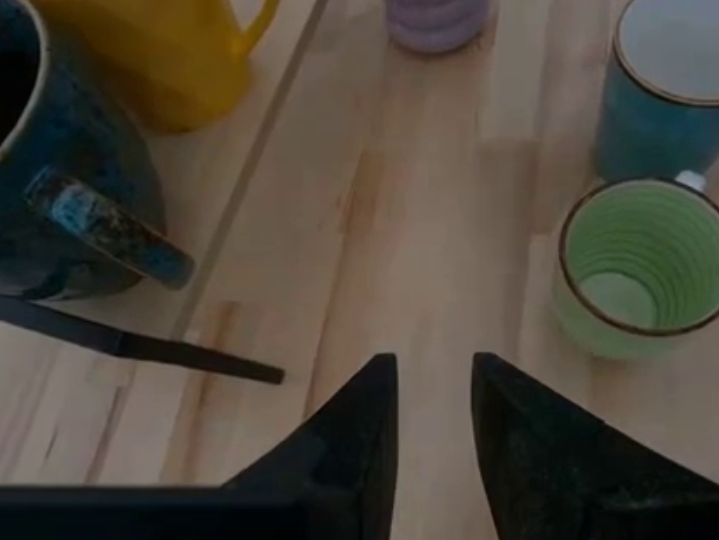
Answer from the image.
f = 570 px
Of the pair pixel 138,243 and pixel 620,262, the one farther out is pixel 620,262.
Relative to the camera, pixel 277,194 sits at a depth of 457 mm.
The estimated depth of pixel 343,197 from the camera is 444 mm.
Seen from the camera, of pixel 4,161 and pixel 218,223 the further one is pixel 218,223.
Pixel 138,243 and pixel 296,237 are 256 mm apart.
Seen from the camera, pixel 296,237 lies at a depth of 439 mm.
